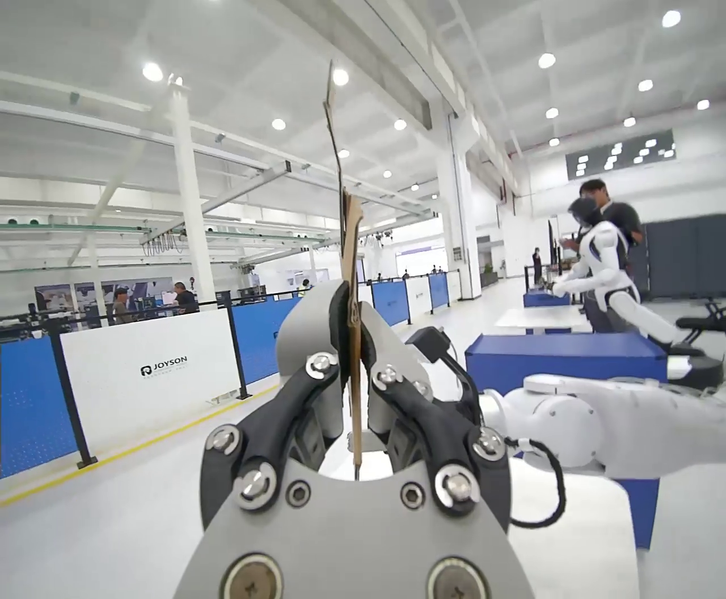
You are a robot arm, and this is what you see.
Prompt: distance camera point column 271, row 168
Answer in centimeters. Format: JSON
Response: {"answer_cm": 417.5}

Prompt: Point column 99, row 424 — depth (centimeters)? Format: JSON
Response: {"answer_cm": 202.3}

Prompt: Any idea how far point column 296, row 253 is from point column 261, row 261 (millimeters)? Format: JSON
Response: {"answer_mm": 827}

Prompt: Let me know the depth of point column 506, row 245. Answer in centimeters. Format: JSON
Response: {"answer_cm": 797.1}

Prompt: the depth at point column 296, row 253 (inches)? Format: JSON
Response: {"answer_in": 257.7}

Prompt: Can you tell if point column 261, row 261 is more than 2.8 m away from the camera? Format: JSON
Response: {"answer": true}

